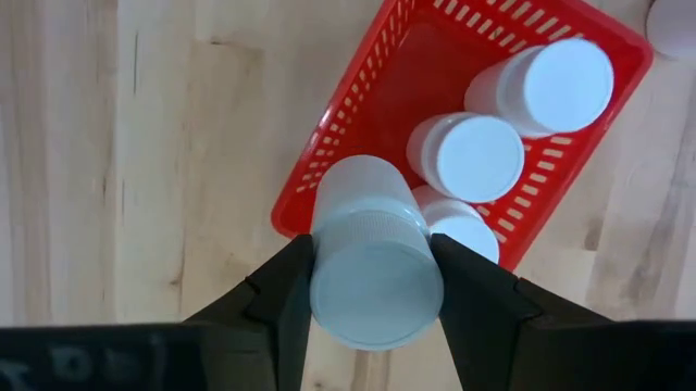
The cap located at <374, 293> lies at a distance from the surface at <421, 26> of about 7 inches.
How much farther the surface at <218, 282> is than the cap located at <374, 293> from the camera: 6 inches.
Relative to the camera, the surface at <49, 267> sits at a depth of 9 inches.
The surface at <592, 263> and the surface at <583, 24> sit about 6 inches from each other.
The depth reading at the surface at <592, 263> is 9 inches.
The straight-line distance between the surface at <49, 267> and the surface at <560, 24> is 13 inches.
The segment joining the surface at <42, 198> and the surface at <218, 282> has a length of 5 inches.
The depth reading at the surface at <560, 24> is 6 inches.
